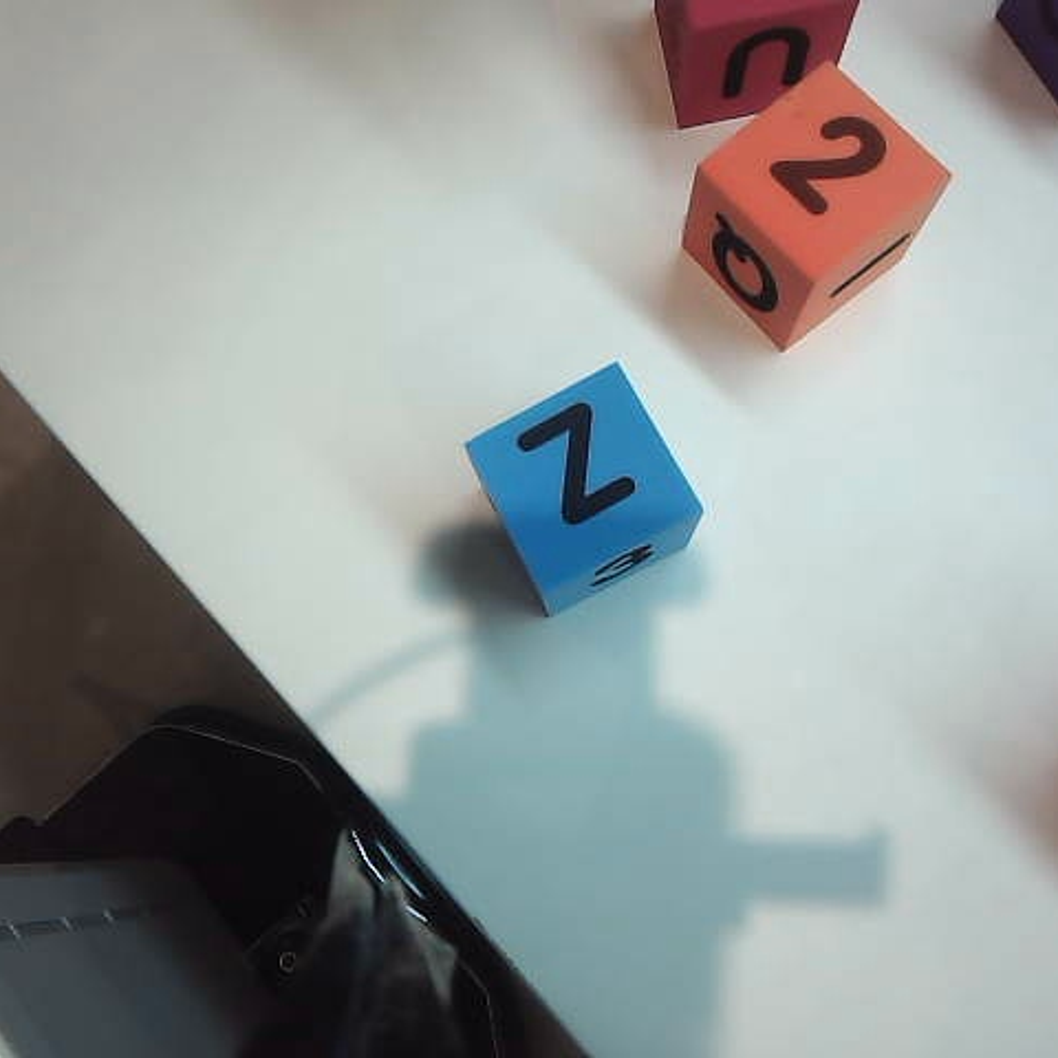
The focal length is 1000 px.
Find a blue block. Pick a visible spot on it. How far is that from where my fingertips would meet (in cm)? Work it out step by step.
Where the fingertips would meet: at (373, 915), depth ≈ 9.6 cm
Blue block: at (589, 490), depth ≈ 27.7 cm
Forward = object depth - fingertip depth = 27.7 - 9.6 = 18.1 cm
Right of the fingertips ≈ 4.3 cm
Down from the fingertips ≈ -4.7 cm
Distance = √(forward² + right² + down²) = √(18.1² + 4.3² + (-4.7)²) = 19.2 cm
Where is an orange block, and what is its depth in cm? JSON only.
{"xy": [818, 197], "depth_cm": 28.6}
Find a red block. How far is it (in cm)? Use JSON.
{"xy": [735, 54], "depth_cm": 31.7}
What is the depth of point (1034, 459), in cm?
31.4
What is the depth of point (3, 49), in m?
0.392
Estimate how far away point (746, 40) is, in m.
0.311
